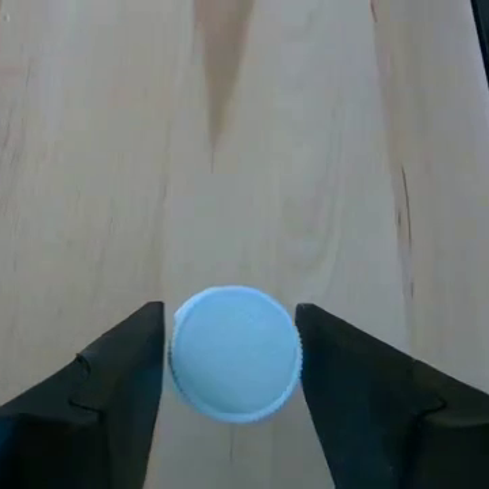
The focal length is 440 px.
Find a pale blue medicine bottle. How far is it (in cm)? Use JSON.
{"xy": [235, 355], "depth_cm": 8.5}
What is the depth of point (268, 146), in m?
0.181
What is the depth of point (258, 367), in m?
0.085
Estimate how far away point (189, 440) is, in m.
0.145
